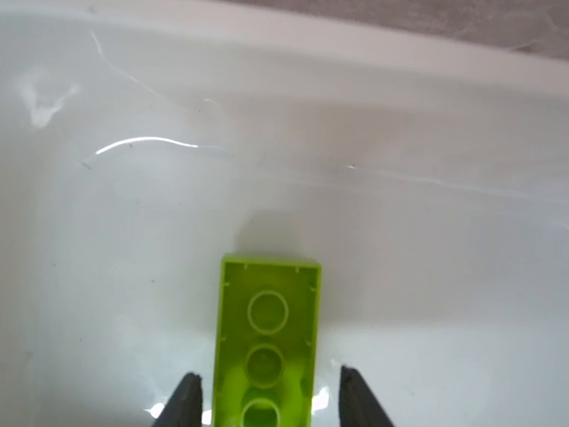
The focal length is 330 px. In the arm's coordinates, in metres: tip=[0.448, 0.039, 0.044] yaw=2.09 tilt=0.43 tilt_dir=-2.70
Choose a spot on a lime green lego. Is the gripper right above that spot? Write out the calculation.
Lime green lego: at (266, 316)
Spot straight below the gripper: (272, 378)
Gap right in the image ≈ -0.002 m
Gap up in the image ≈ 0.017 m
Image right, in the arm's axes = (cos(yaw), sin(yaw)) = (cos(2.09), sin(2.09)) = (-0.496, 0.868)
Image up, in the arm's axes = (-sin(yaw), cos(yaw)) = (-0.868, -0.496)
Move = gap right × image right + gap up × image up = -0.002 × (-0.496, 0.868) + 0.017 × (-0.868, -0.496) = (-0.014, -0.010) m
New position = tip + move = (0.448, 0.039) + (-0.014, -0.010) = (0.434, 0.029) m
Length of the move = √((-0.014)² + (-0.010)²) = 0.017 m
Lined up (within 0.02 m)? 0.017 < 0.02, so yes
